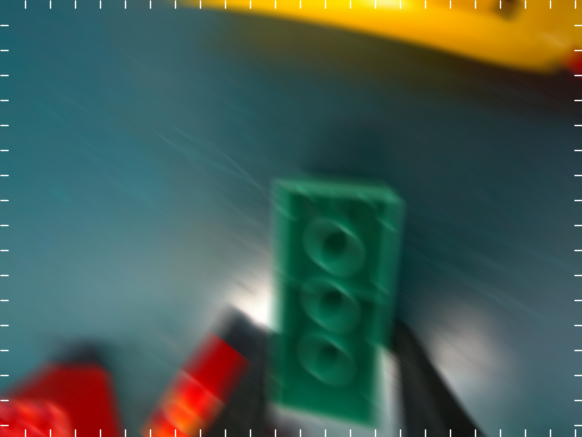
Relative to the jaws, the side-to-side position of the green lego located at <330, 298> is 0.3 cm to the right.
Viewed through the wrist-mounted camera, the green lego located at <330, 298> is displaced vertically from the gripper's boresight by 1.7 cm up.
